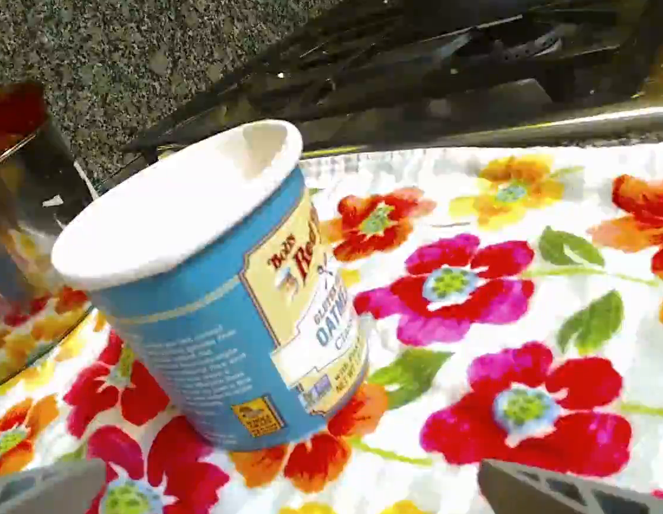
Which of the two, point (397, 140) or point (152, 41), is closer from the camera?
point (397, 140)

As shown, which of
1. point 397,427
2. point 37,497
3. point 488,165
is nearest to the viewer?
point 37,497

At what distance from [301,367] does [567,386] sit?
0.251 ft

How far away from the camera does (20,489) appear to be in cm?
8.6

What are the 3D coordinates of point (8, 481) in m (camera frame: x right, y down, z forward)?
(-0.053, 0.037, 0.086)

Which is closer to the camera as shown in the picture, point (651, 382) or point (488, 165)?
point (651, 382)

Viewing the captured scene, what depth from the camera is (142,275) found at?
139mm

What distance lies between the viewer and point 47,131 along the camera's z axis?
32.1 centimetres

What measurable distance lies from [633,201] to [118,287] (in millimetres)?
189

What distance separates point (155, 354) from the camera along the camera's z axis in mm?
163

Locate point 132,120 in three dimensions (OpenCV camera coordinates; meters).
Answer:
(-0.231, -0.163, 0.664)

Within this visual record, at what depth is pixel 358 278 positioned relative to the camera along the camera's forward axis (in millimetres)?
251

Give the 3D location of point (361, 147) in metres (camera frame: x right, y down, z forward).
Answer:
(0.020, -0.070, 0.374)

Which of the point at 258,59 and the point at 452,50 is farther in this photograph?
the point at 258,59

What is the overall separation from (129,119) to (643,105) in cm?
55.0

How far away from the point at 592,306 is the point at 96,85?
60.0 cm

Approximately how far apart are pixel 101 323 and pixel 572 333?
245mm

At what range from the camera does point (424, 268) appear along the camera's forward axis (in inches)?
9.36

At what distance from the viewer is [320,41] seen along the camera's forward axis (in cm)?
69.0

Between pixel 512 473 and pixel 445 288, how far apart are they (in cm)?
12.4

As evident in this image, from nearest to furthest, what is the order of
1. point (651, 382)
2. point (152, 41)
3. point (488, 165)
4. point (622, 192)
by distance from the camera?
point (651, 382) → point (622, 192) → point (488, 165) → point (152, 41)

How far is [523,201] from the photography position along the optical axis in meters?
0.25

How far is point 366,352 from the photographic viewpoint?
0.20 metres
